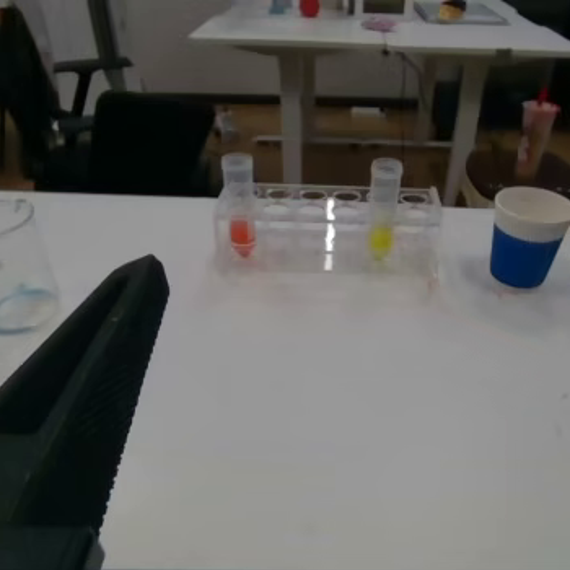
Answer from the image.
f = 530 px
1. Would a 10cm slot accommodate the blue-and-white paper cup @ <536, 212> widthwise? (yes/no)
Yes.
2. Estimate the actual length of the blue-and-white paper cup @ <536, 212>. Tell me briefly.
Best guess, 10.0cm.
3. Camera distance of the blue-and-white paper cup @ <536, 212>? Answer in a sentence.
I'd say 51.8cm.
